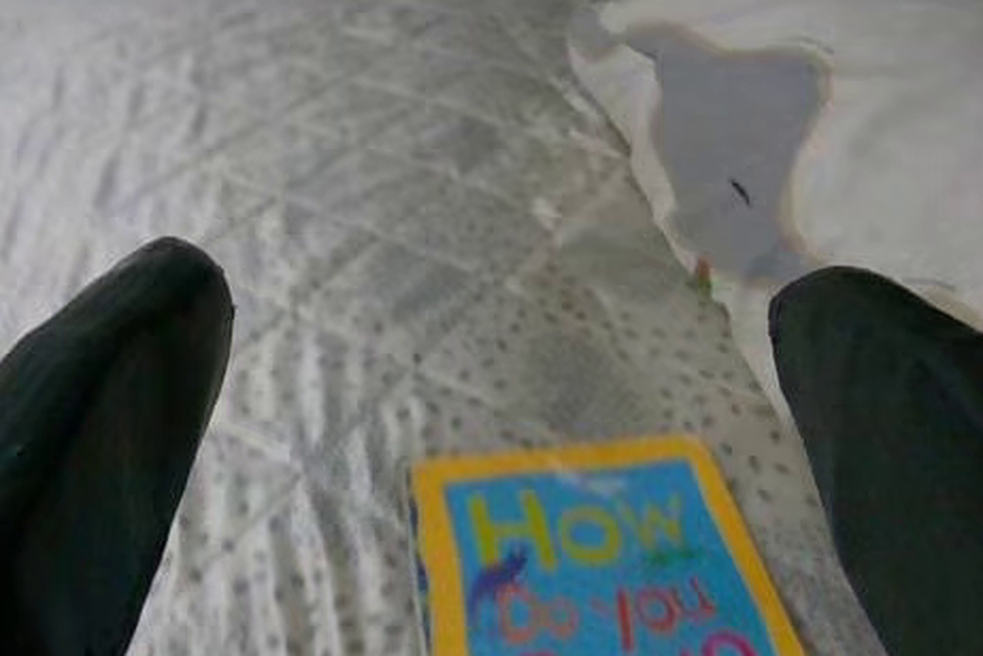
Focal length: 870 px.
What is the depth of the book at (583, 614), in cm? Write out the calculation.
Physical size ≈ 16.8 cm
Edge pixels: (422, 630), (778, 596)
Size in the image = √((778 - 422)² + (630 - 596)²) = 358 px
Depth = focal length · physical size / size in the image = 870 · 16.8 / 358 = 40.8 cm
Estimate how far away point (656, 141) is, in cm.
60.7
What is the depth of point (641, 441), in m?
0.482
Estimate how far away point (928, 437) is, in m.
0.076
